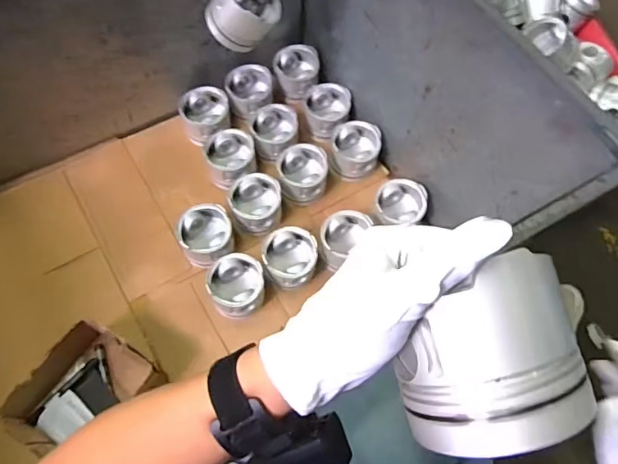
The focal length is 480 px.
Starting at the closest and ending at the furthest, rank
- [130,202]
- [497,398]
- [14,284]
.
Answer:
[497,398] < [14,284] < [130,202]

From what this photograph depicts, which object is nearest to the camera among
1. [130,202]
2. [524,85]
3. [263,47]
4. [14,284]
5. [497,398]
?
[497,398]

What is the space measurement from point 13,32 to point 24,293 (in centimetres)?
46.6

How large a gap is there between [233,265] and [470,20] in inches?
22.09

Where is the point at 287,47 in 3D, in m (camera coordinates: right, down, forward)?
(-0.050, -0.424, 1.091)

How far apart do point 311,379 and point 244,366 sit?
4.5 cm

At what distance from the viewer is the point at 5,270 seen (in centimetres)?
91.1

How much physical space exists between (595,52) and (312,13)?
2.001 ft

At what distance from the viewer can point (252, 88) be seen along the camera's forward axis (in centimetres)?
107.3

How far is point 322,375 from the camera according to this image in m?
0.259

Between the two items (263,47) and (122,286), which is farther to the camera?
(263,47)

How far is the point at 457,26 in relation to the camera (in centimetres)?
67.8

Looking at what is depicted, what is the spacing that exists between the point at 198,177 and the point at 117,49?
292 mm

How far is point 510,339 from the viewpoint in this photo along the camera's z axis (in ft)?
0.843

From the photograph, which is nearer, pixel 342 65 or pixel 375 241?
pixel 375 241

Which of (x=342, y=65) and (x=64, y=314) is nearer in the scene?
(x=64, y=314)

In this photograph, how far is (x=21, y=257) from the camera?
0.924m

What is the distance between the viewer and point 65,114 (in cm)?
97.7

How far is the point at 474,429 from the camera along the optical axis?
259mm

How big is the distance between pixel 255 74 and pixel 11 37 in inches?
18.19

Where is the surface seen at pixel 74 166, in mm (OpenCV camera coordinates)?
(-509, -143, 1030)

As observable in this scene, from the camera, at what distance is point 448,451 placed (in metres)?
0.260

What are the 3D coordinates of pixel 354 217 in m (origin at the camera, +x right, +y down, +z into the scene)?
(0.089, -0.028, 0.930)
